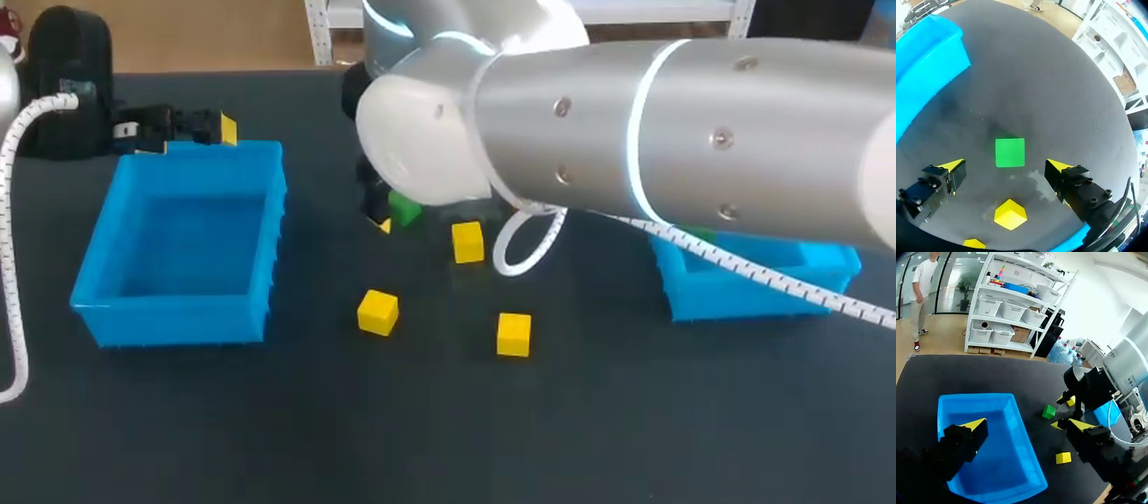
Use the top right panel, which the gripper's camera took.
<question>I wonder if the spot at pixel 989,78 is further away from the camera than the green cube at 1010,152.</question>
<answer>Yes.</answer>
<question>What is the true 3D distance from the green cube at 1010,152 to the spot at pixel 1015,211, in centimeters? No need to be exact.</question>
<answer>Roughly 8 centimeters.</answer>
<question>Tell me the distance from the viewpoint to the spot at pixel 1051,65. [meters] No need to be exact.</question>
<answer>Roughly 0.16 meters.</answer>
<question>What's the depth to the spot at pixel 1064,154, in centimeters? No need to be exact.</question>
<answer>Roughly 14 centimeters.</answer>
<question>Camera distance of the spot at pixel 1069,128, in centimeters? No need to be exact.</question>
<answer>Roughly 15 centimeters.</answer>
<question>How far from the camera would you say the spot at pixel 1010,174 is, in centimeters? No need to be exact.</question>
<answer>Roughly 13 centimeters.</answer>
